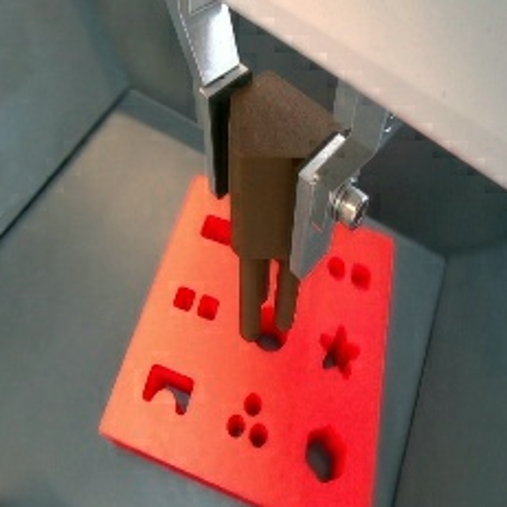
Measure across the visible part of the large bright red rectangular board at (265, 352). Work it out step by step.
Real size ≈ 22.6 cm
Edges: (146, 307), (380, 396)
Apparent size = sqrt((380 - 146)^2 + (396 - 307)^2) = 250 px
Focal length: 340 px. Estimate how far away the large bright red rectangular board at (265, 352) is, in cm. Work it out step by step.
Depth = focal length * real size / apparent size = 340 * 22.6 / 250 = 30.7 cm
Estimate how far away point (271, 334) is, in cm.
36.1
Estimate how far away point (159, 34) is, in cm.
45.6
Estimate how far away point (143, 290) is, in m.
0.394
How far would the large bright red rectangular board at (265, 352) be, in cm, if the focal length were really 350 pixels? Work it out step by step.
Depth = focal length * real size / apparent size = 350 * 22.6 / 250 = 31.6 cm
